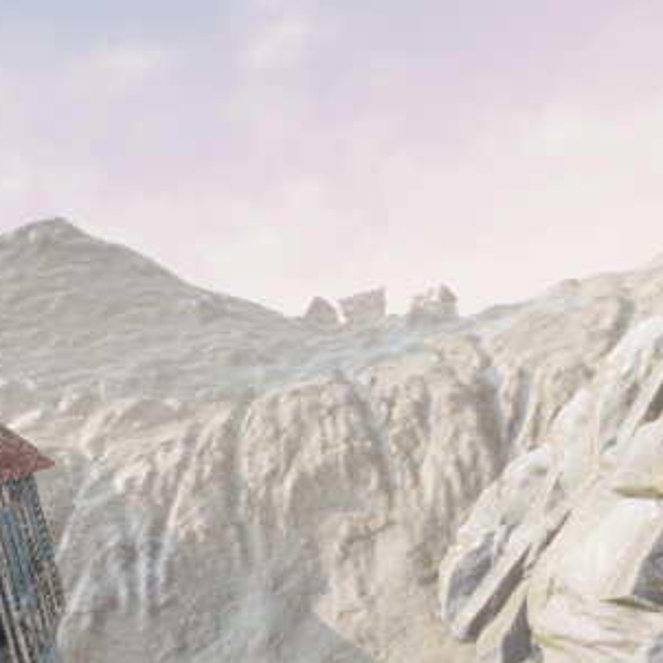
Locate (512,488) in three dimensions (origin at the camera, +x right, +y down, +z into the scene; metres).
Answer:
(8.76, 7.91, 34.86)

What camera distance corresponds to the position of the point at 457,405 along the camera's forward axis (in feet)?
146

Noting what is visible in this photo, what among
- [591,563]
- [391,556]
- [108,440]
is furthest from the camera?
[108,440]

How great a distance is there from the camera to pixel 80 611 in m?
31.1

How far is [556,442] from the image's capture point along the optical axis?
1394 inches

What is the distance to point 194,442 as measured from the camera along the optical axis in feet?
161

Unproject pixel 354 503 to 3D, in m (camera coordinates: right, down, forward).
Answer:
(1.22, 9.68, 38.26)

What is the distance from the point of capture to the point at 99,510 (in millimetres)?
39975

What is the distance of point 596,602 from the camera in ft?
80.7

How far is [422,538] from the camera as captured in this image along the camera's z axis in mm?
34296

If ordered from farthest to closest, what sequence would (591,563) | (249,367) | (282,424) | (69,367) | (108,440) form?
(69,367), (249,367), (108,440), (282,424), (591,563)

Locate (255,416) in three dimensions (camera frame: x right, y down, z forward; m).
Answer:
(-5.55, 6.28, 50.06)

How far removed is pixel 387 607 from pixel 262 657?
19.8 feet

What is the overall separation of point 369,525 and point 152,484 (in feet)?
49.7

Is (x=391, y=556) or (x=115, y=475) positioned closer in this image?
(x=391, y=556)

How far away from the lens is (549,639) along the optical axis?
24912 mm

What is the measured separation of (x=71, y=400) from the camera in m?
61.0

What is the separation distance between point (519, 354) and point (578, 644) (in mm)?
29063

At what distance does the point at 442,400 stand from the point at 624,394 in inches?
583

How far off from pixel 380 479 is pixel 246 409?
1886 centimetres

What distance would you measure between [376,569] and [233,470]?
14779 mm

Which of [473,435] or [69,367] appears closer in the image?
[473,435]

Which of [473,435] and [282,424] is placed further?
[282,424]
